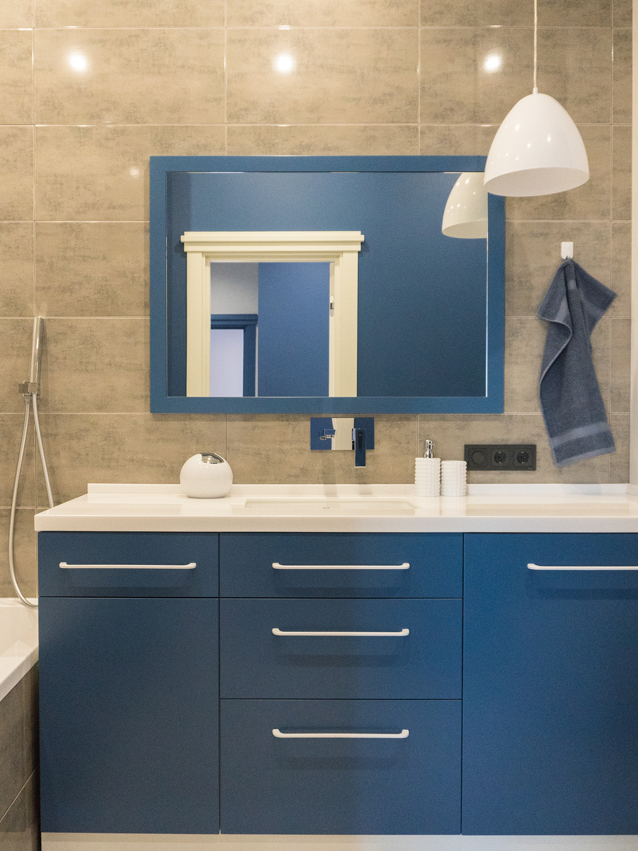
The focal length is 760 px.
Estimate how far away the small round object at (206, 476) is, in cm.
226.0
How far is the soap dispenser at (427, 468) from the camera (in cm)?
228.0
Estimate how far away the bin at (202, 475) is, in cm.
226.0
